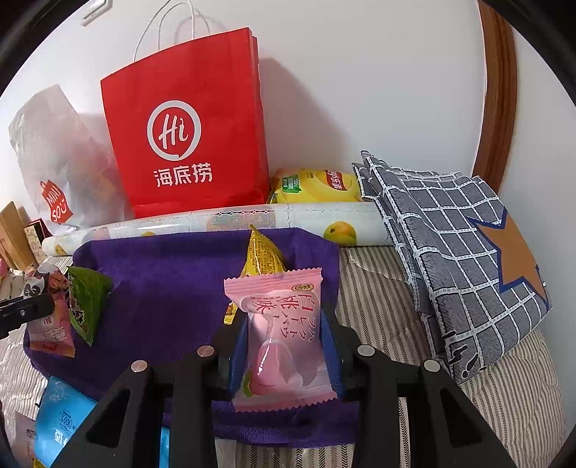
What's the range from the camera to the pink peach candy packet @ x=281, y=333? 9.5 centimetres
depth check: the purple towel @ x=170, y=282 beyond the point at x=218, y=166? no
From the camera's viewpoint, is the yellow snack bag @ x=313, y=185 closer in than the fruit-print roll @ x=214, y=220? no
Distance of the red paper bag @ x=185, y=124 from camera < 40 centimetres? yes
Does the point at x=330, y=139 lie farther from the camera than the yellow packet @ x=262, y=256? yes
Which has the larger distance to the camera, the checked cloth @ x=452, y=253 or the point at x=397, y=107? the point at x=397, y=107
